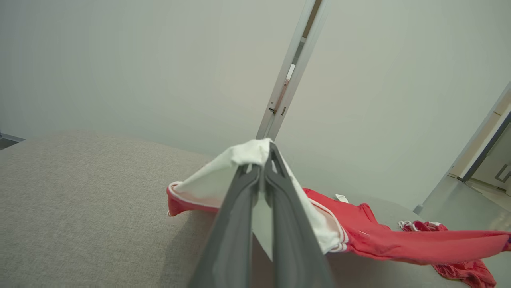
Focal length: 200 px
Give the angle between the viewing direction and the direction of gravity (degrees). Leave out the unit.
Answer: 67
